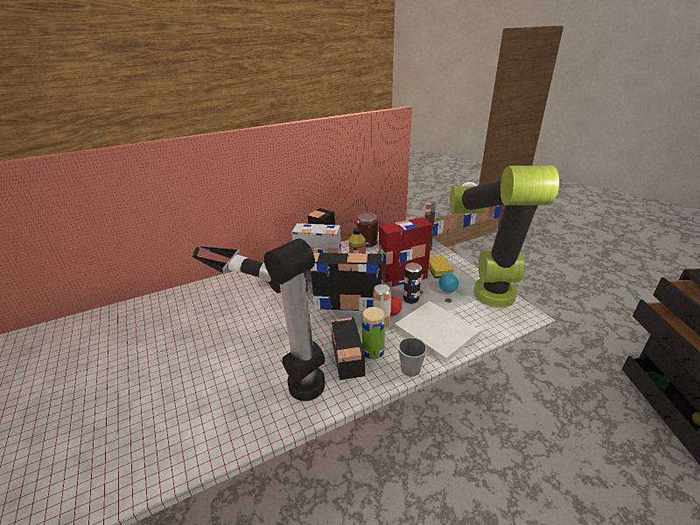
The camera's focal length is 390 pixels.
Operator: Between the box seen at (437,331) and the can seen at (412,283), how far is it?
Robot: 0.6 ft
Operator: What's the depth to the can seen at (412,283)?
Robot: 4.1 ft
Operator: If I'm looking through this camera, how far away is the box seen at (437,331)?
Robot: 3.8 ft
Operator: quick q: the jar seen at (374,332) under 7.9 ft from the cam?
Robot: yes
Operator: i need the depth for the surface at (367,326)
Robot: 3.4 ft
